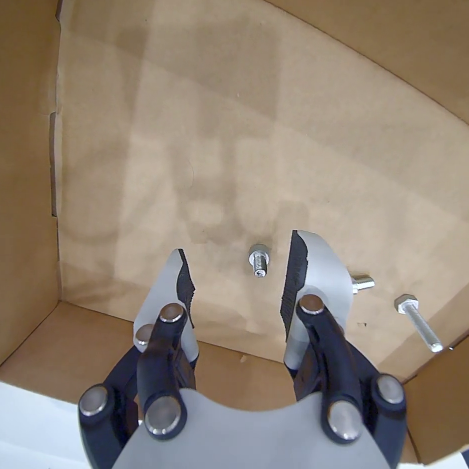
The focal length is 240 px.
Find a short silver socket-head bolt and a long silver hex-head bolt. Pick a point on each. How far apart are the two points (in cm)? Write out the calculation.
Short silver socket-head bolt: pixel (258, 260), depth ~ 13.8 cm
Long silver hex-head bolt: pixel (419, 323), depth ~ 14.7 cm
Difference across the image ~ 11.1 cm
Depth difference = 14.7 - 13.8 = 0.9 cm
Straight-line distance = sqrt(difference across the image**2 + depth difference**2) = sqrt(11.1**2 + 0.9**2) = 11.1 cm
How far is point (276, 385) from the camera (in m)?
0.19
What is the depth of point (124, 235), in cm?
14.4
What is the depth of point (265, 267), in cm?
13.9
